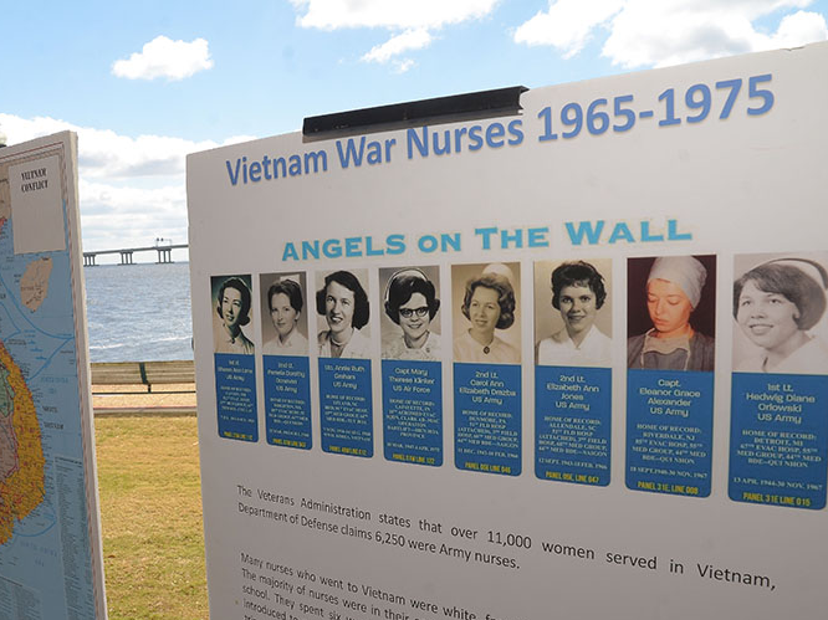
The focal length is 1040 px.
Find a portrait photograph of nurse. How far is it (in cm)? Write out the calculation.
Position in the image: (783, 313)
Edges: (782, 372), (785, 255)
Size in pixels = √((785 - 782)² + (372 - 255)²) = 117 px
Actual size ≈ 10.0 cm
Depth = focal length · actual size / size in pixels = 1040 · 10.0 / 117 = 88.9 cm
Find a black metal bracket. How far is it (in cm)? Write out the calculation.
Position in the image: (417, 113)
Edges: (302, 131), (529, 88)
Size in pixels = √((529 - 302)² + (131 - 88)²) = 231 px
Actual size ≈ 23.5 cm
Depth = focal length · actual size / size in pixels = 1040 · 23.5 / 231 = 105.8 cm
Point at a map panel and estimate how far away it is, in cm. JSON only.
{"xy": [5, 415], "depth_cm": 147.8}
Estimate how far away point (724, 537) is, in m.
0.936
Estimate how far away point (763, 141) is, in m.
0.886
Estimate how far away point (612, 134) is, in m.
0.951
